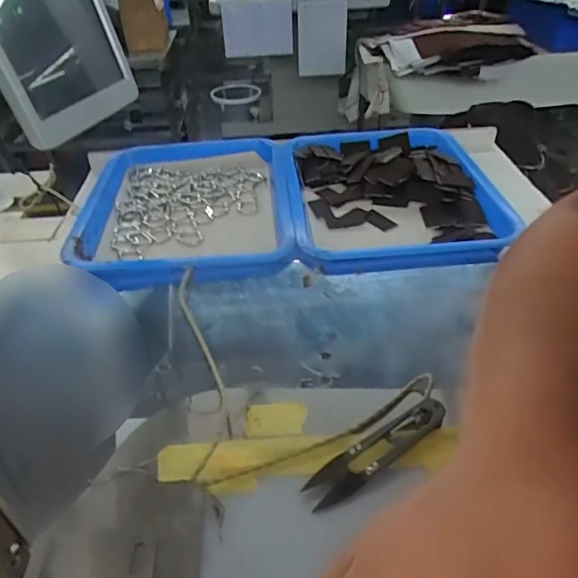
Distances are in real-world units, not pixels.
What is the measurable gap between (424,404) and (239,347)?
5.62 inches

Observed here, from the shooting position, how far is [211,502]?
0.29 meters

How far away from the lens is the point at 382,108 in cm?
207.3

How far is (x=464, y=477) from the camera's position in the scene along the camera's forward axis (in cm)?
21.6

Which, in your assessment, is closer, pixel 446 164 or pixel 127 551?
pixel 127 551

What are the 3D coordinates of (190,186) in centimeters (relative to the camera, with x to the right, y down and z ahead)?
(-12.0, -12.5, 61.5)

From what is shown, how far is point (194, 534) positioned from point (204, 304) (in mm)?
195

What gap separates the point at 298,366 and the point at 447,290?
0.15m

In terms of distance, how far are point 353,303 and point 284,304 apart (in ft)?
0.19

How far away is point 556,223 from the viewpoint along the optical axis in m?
0.35

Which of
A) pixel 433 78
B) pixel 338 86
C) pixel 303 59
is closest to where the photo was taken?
pixel 433 78

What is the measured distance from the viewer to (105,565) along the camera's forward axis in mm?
222

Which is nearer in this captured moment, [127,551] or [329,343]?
[127,551]

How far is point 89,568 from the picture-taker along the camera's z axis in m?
0.22

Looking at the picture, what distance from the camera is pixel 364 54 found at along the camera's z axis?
216.4cm

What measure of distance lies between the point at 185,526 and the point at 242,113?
2.42 m

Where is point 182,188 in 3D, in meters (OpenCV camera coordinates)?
(-0.130, -0.122, 0.611)

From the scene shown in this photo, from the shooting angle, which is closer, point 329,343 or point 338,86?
point 329,343

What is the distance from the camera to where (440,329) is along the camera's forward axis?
0.39 meters

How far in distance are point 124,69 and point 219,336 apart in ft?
1.02

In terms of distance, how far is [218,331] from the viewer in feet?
1.32

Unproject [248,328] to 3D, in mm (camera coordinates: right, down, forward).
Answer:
(-32, 32, 404)

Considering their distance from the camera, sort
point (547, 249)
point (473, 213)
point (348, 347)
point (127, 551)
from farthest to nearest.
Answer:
point (473, 213) > point (348, 347) > point (547, 249) > point (127, 551)
